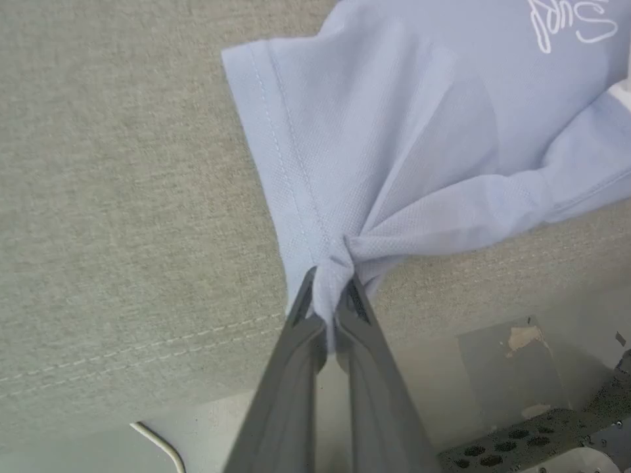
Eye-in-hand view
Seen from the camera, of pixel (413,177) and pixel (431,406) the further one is pixel (431,406).
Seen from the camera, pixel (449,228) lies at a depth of 136 millimetres.
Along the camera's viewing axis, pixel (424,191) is 145 millimetres out.
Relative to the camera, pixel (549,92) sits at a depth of 153 millimetres.
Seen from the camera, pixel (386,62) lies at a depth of 147 millimetres.
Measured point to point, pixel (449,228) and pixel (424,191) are 21 millimetres apart.
